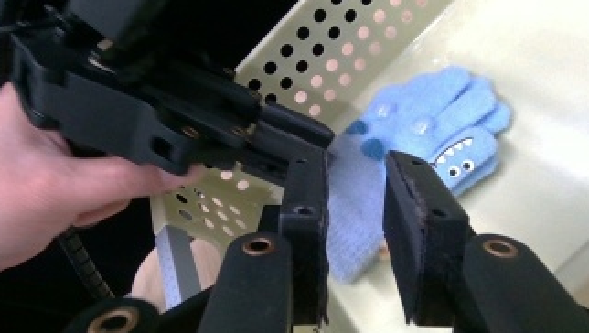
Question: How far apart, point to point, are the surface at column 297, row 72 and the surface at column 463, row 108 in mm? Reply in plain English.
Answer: Approximately 108 mm.

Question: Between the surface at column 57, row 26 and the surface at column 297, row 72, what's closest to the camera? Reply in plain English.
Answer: That's the surface at column 57, row 26.

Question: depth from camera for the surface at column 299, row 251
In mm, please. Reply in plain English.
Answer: Somewhere near 71 mm.

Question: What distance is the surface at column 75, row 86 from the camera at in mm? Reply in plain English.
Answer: Around 156 mm.

